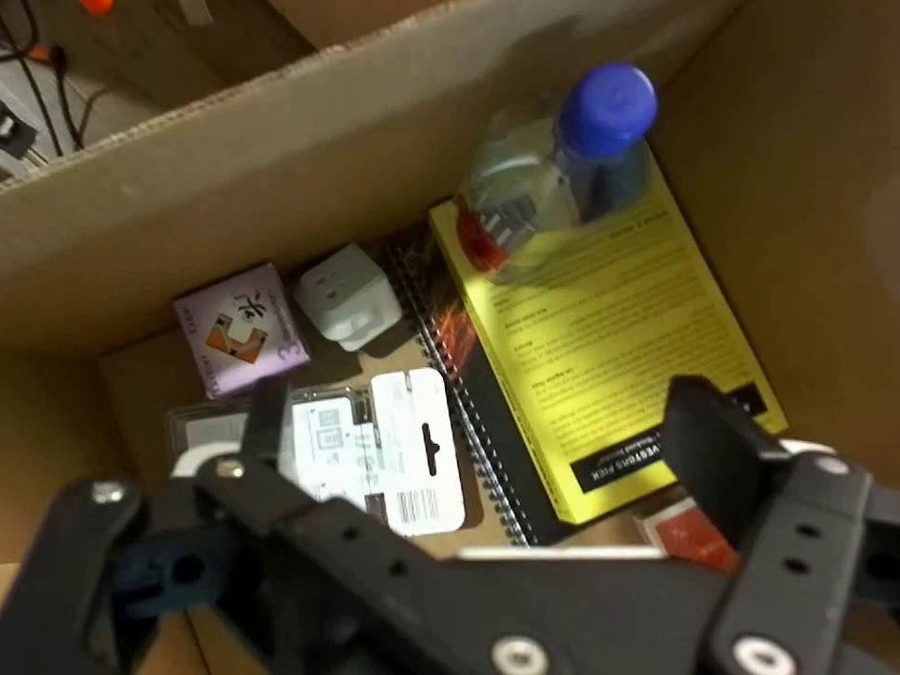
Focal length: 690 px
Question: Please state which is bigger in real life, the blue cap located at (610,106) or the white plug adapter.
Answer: The white plug adapter.

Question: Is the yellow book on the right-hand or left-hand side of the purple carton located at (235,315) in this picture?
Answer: Right.

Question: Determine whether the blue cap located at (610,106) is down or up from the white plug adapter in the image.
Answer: Up.

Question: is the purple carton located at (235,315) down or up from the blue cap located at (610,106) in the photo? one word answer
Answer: Down.

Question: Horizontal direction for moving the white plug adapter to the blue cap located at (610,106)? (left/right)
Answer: Right.

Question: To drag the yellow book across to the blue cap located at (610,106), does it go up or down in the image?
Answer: Up.

